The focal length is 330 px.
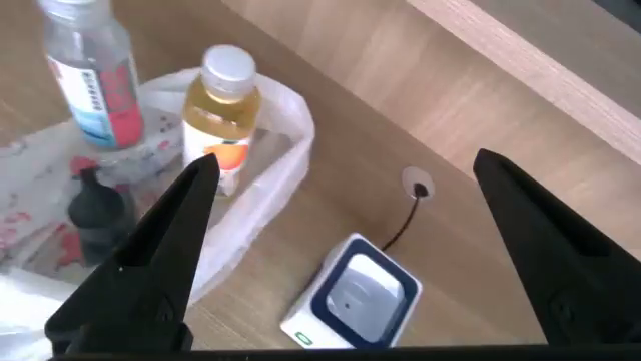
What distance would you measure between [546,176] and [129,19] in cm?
62.8

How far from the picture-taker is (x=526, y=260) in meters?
0.094

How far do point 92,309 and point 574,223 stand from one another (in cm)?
11.7

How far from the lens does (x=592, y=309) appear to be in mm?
71

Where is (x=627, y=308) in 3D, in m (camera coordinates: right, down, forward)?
(0.062, 0.027, 0.064)

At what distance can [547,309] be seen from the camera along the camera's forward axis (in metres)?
0.085

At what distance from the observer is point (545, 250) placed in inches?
3.37

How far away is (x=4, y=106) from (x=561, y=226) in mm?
468

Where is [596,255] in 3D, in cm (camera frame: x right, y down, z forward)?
(6.9, 1.9, 7.9)

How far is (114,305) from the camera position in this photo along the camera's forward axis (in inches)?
2.57

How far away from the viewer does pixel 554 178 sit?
0.454m

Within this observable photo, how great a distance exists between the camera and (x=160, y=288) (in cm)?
7.7

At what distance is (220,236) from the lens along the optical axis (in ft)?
1.144

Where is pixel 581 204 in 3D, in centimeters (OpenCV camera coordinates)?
(37.3, 3.8, 45.1)

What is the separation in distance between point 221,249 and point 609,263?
12.76 inches

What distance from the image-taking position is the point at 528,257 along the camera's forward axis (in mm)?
93
